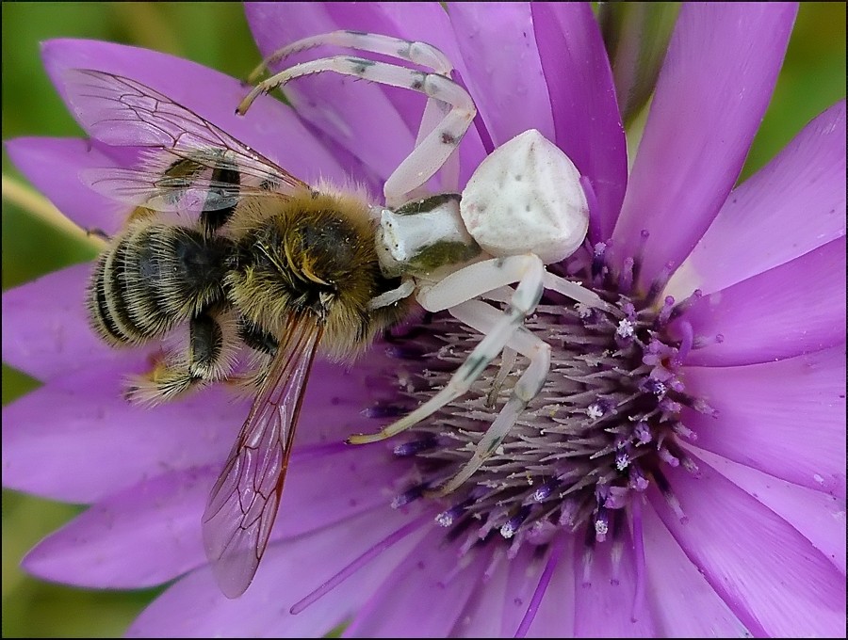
the flower center z-depth: 5 centimetres
the flower center grasp width: 1 centimetre
the pink petal located at (182,509) z-depth: 5 centimetres
the white crab spider depth estimate: 4 centimetres
